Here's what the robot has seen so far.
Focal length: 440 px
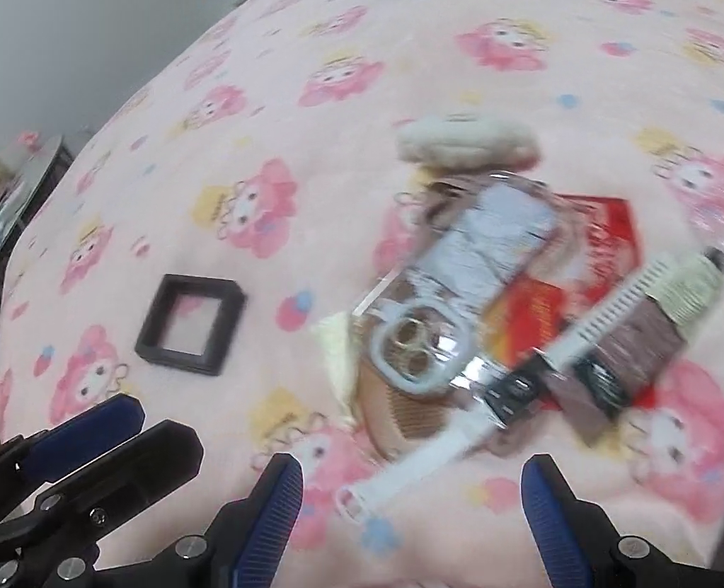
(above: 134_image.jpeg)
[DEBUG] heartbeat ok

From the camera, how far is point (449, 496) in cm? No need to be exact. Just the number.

20

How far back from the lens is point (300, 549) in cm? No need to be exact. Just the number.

20

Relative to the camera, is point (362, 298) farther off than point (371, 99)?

Nope

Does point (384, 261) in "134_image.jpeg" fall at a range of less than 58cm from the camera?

Yep

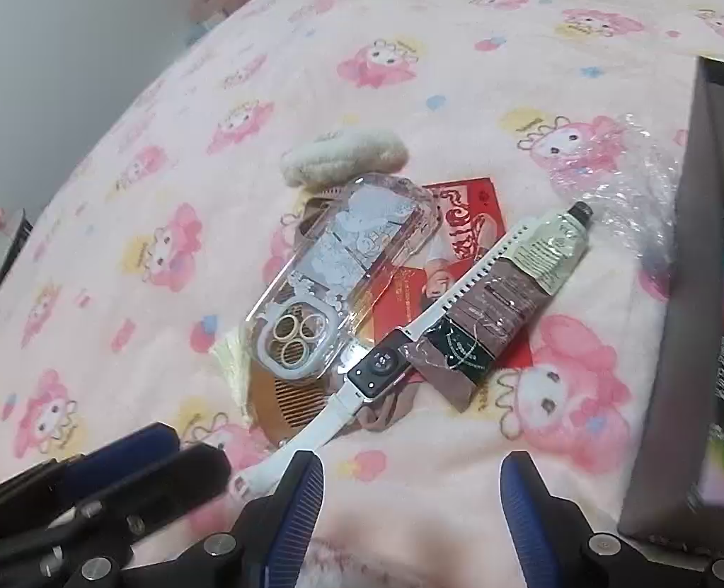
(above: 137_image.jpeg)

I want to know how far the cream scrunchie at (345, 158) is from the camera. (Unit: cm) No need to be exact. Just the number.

32

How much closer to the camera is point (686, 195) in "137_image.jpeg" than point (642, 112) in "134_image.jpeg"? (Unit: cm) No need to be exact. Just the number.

9

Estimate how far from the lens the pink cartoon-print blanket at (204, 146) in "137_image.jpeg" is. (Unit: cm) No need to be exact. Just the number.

45

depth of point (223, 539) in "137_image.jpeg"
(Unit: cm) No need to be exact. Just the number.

8

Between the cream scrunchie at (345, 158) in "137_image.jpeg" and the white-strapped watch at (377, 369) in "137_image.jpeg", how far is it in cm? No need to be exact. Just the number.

16

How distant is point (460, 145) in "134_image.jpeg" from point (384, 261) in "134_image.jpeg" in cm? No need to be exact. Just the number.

10

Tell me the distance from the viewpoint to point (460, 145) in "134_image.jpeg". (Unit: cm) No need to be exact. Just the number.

28

